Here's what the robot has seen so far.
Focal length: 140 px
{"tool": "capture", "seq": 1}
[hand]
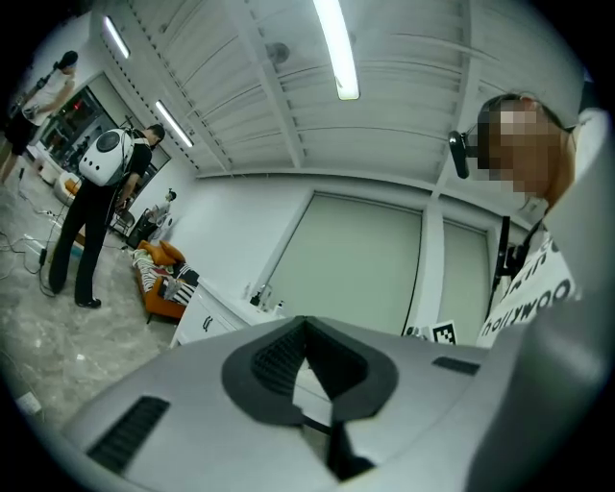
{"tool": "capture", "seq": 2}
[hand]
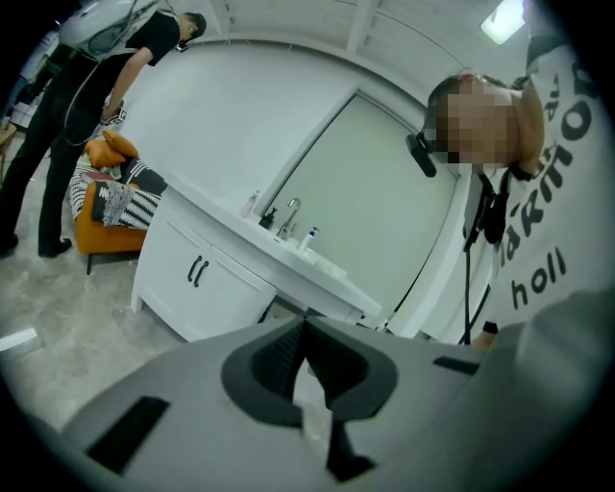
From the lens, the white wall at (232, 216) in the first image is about 2.23 meters away.
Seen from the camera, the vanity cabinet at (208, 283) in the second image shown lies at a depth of 0.49 meters.
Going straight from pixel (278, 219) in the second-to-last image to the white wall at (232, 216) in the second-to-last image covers 0.93 meters.
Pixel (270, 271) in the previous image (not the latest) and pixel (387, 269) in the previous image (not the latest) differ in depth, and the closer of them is pixel (387, 269) in the previous image (not the latest).
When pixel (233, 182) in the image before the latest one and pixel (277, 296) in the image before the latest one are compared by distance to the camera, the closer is pixel (277, 296) in the image before the latest one.
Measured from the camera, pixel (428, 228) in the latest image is 1.21 meters away.
